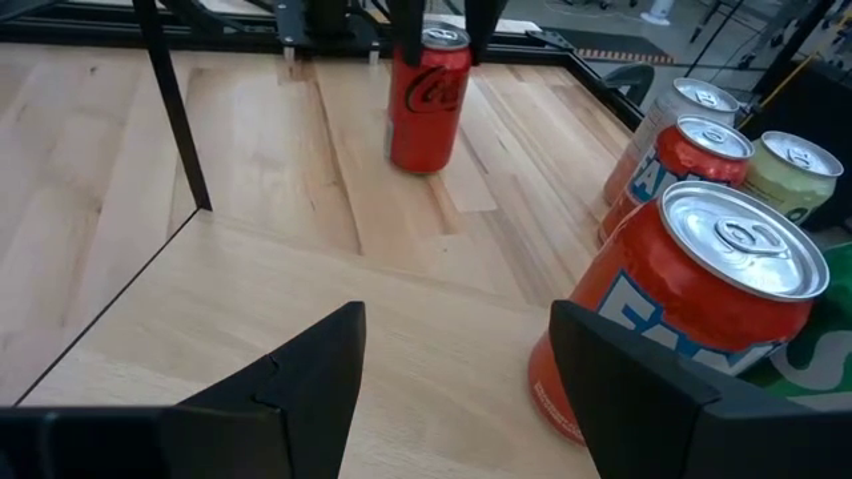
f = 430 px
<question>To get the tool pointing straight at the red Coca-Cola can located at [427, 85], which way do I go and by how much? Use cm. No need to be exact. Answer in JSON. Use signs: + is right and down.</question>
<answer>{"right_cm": -1, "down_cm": -5}</answer>
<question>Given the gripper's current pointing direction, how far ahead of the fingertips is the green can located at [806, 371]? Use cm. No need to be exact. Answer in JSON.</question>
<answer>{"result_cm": 4}</answer>
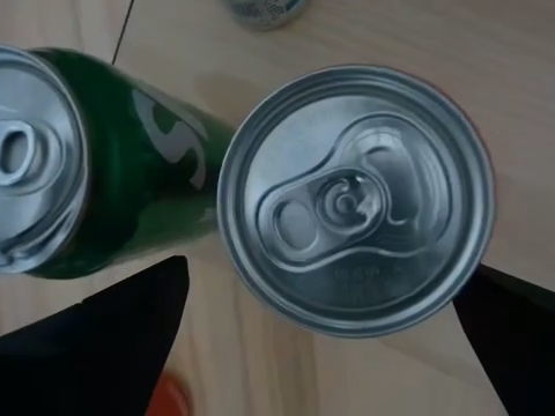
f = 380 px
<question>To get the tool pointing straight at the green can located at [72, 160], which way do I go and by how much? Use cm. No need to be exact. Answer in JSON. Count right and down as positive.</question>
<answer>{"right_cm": -6, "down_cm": -4}</answer>
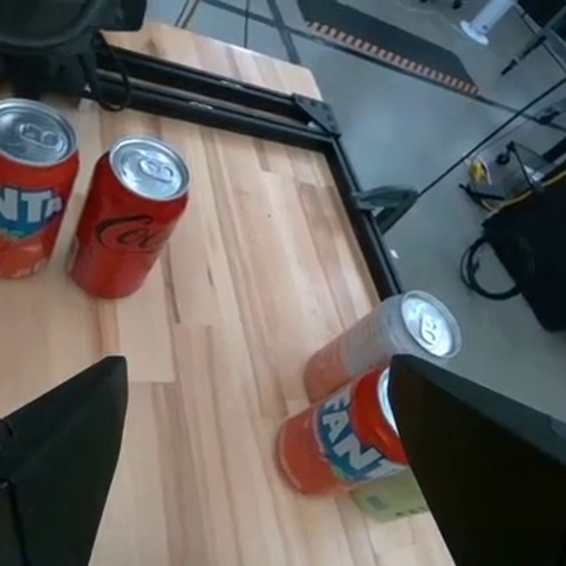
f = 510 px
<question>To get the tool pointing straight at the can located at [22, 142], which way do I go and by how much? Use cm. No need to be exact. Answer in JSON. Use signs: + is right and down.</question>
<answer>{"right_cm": -12, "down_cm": -3}</answer>
